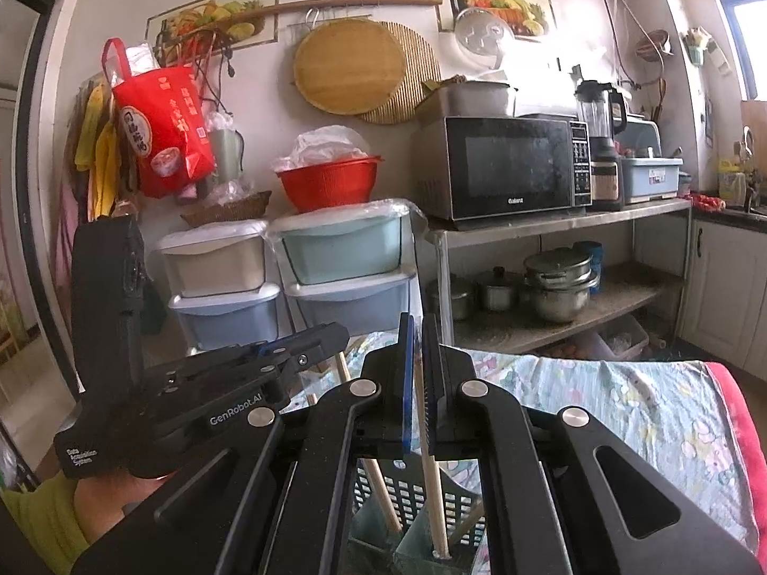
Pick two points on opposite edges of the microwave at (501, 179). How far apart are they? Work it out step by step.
True span ~ 25.4 cm
Opposite edges: (498, 117), (504, 215)
Span in pixels = sqrt((504 - 498)**2 + (215 - 117)**2) = 98 px
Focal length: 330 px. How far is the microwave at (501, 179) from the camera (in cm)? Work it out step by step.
Depth = focal length * true span / span in pixels = 330 * 25.4 / 98 = 85.5 cm
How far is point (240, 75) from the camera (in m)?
0.89
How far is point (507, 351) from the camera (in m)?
0.87
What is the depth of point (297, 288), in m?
0.77
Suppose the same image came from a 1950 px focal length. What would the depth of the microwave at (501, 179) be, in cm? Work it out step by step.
Depth = focal length * true span / span in pixels = 1950 * 25.4 / 98 = 505.4 cm
